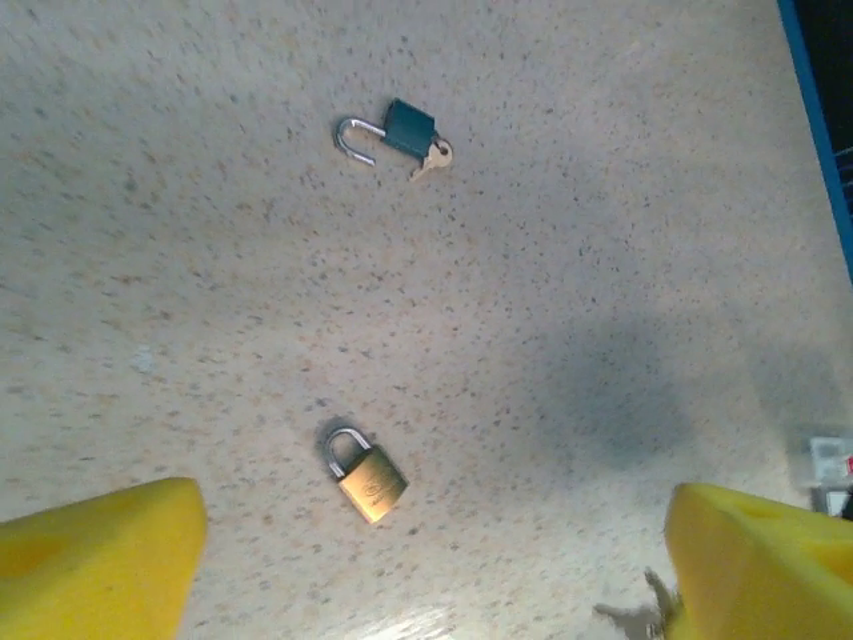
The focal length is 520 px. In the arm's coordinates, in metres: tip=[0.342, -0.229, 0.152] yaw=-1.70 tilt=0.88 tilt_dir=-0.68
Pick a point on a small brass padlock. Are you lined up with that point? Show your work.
Small brass padlock: at (363, 475)
Where the gripper would land if lowered vertically: (251, 474)
Gap right in the picture ≈ 0.044 m
Gap up in the picture ≈ 0.000 m
Picture right, in the arm's axes = (cos(yaw), sin(yaw)) = (cos(-1.70), sin(-1.70)) = (-0.129, -0.992)
Picture up, in the arm's axes = (-sin(yaw), cos(yaw)) = (0.992, -0.129)
Move = gap right × picture right + gap up × picture up = 0.044 × (-0.129, -0.992) + 0.000 × (0.992, -0.129) = (-0.006, -0.044) m
Goal = tip + move = (0.342, -0.229) + (-0.006, -0.044) = (0.336, -0.273) m
Distance to move = √((-0.006)² + (-0.044)²) = 0.044 m
Lined up (within 0.02 m)? 0.044 ≥ 0.02, so no
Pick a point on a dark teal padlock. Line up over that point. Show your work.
Dark teal padlock: at (403, 130)
Where the gripper would land if lowered vertically: (251, 474)
Gap right in the picture ≈ 0.060 m
Gap up in the picture ≈ 0.170 m
Picture right, in the arm's axes = (cos(yaw), sin(yaw)) = (cos(-1.70), sin(-1.70)) = (-0.129, -0.992)
Picture up, in the arm's axes = (-sin(yaw), cos(yaw)) = (0.992, -0.129)
Move = gap right × picture right + gap up × picture up = 0.060 × (-0.129, -0.992) + 0.170 × (0.992, -0.129) = (0.161, -0.081) m
Goal = tip + move = (0.342, -0.229) + (0.161, -0.081) = (0.503, -0.310) m
Distance to move = √(0.161² + (-0.081)²) = 0.180 m
Lined up before the move (within 0.02 m)? 0.180 ≥ 0.02, so no
